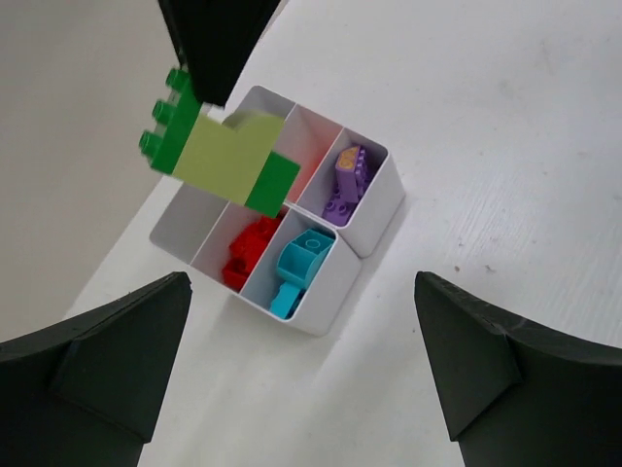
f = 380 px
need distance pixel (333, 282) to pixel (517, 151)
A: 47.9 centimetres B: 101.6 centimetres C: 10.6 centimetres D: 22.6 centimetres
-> D
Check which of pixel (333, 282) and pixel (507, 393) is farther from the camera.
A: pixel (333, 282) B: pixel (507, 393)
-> A
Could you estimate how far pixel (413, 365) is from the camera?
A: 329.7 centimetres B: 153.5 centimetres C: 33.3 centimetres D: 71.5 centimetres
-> C
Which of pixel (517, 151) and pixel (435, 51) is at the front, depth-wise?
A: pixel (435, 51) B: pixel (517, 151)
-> B
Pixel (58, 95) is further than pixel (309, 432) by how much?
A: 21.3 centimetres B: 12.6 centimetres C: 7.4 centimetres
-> B
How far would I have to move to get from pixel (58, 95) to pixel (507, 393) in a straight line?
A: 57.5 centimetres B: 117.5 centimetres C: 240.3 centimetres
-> A
